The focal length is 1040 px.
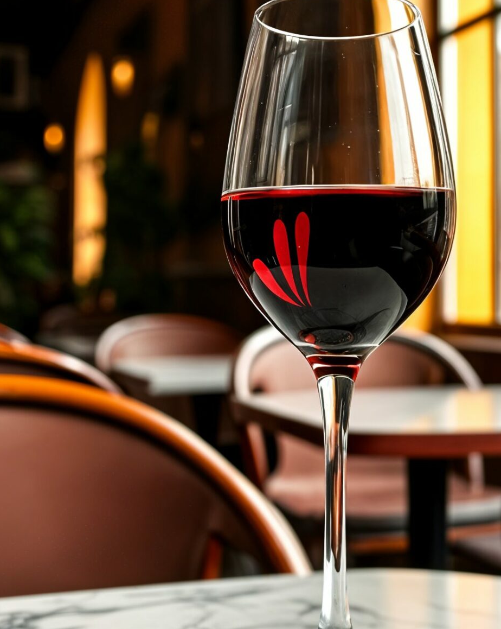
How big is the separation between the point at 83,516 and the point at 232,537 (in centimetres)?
11

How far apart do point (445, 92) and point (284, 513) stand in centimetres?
239

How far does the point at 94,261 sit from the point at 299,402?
8.61 meters

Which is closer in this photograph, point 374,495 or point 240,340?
point 374,495

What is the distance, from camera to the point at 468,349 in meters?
3.81

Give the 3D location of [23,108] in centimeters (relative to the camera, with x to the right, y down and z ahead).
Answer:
(-252, -229, 1161)

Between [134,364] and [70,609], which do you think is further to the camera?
[134,364]

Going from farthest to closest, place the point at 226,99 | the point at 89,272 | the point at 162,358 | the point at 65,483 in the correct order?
the point at 89,272 → the point at 226,99 → the point at 162,358 → the point at 65,483

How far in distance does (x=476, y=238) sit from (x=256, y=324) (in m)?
1.78

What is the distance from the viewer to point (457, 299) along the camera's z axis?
420cm

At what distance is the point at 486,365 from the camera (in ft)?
12.1

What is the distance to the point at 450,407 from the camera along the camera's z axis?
1995 millimetres

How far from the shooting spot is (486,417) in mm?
1857

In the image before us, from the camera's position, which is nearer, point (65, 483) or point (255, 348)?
point (65, 483)

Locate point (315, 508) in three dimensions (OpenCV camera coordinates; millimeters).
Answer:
(137, 409, 2214)

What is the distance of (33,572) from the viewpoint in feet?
2.52

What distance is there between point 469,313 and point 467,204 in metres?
0.44

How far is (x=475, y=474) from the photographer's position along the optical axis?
2585mm

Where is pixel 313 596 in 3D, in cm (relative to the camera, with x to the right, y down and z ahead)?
(4, 16, 59)

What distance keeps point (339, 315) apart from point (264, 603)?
8.2 inches

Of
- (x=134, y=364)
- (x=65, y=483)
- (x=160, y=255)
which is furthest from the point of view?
(x=160, y=255)

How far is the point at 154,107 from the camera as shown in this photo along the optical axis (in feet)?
25.8

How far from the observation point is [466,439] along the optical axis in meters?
1.66
